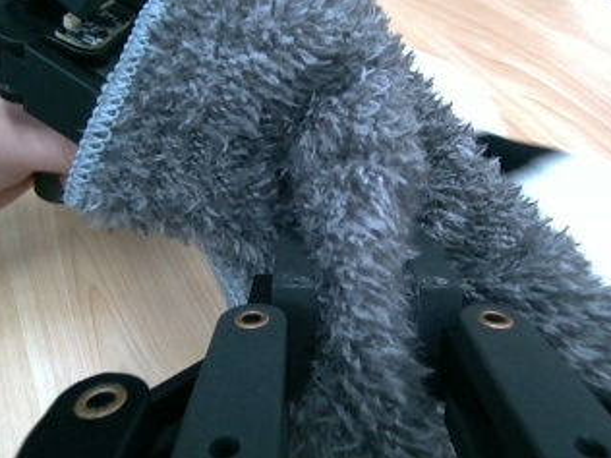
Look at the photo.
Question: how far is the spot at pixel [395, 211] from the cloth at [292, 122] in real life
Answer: The cloth at [292, 122] and the spot at pixel [395, 211] sit about 30 mm from each other.

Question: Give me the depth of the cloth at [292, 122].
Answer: Along the camera's viewing axis, the cloth at [292, 122] is 92 mm out.

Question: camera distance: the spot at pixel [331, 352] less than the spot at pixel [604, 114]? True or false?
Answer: True.

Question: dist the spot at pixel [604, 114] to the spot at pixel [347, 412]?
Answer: The actual distance between the spot at pixel [604, 114] and the spot at pixel [347, 412] is close to 323 mm.

